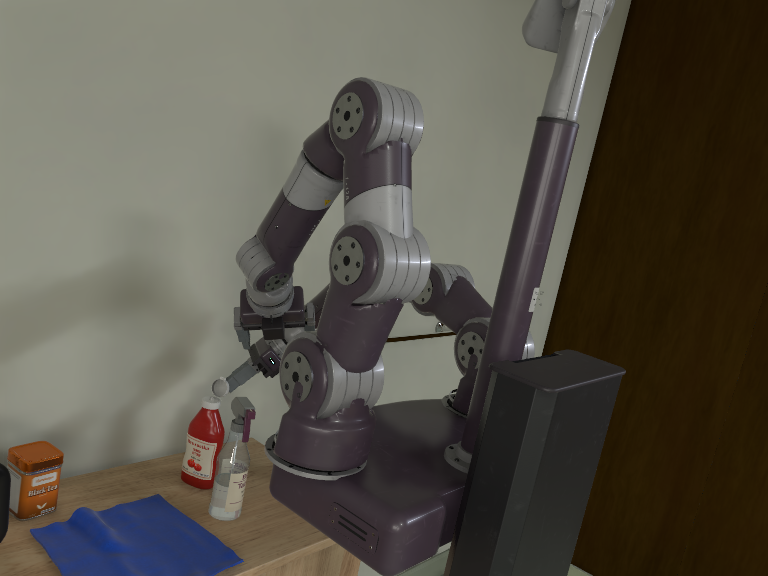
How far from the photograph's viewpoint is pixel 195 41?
140.6 centimetres

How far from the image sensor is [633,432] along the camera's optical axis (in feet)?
9.036

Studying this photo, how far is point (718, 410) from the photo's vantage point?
2560 millimetres

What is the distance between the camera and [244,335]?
1.110 metres

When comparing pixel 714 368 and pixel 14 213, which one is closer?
pixel 14 213

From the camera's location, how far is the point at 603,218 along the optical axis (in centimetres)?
280.9

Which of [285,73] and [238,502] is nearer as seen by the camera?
[238,502]

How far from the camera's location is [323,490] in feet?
2.708

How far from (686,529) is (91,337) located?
2.285m

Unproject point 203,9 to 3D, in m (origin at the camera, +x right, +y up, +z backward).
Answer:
(-0.364, 0.562, -1.400)

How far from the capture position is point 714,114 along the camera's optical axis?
8.351ft

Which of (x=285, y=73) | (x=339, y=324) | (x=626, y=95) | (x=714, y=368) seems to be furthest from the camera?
(x=626, y=95)

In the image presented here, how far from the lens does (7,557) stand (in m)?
1.163

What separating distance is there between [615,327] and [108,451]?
2.002 m

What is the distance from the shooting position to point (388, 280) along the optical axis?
75.0 cm

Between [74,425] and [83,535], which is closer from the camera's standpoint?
[83,535]

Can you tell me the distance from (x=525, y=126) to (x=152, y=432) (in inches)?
62.17

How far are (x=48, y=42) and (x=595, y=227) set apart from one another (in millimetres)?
2183

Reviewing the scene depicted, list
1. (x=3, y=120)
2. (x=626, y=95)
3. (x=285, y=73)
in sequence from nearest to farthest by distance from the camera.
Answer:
(x=3, y=120)
(x=285, y=73)
(x=626, y=95)

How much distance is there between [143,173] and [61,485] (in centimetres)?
65.4

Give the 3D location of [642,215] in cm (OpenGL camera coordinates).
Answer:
(101.1, 28.3, -271.3)

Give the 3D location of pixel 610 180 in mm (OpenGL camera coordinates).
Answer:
(910, 432, -2787)

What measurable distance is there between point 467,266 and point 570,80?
155.2cm
